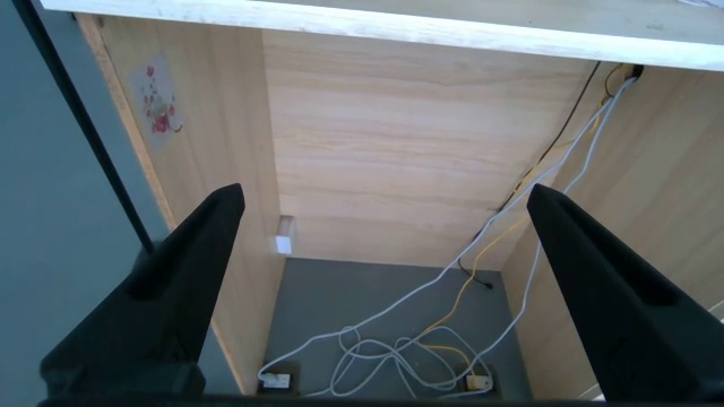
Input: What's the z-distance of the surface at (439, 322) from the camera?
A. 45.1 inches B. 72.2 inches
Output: A
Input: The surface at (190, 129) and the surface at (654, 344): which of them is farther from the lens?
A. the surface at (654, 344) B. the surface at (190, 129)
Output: B
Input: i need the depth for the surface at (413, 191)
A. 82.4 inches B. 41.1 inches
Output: B
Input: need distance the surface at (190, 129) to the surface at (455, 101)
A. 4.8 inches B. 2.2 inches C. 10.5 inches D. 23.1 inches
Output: D
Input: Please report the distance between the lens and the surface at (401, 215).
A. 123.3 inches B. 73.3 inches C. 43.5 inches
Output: C
